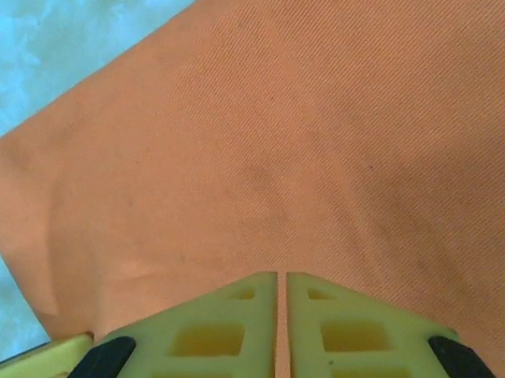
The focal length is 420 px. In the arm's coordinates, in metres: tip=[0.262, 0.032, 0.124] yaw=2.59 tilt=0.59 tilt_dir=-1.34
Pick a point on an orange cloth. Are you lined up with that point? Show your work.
Orange cloth: at (383, 115)
Going straight down, the gripper lands at: (377, 207)
Offset right in the picture ≈ 0.002 m
Offset up in the picture ≈ 0.039 m
Picture right, in the arm's axes = (cos(yaw), sin(yaw)) = (cos(2.59), sin(2.59)) = (-0.852, 0.524)
Picture up, in the arm's axes = (-sin(yaw), cos(yaw)) = (-0.524, -0.852)
Move = offset right · picture right + offset up · picture up = 0.002 · (-0.852, 0.524) + 0.039 · (-0.524, -0.852) = (-0.022, -0.032) m
Target = tip + move = (0.262, 0.032) + (-0.022, -0.032) = (0.240, 0.000) m
Length of the move = √((-0.022)² + (-0.032)²) = 0.039 m
Lined up (within 0.02 m)? 0.039 ≥ 0.02, so no
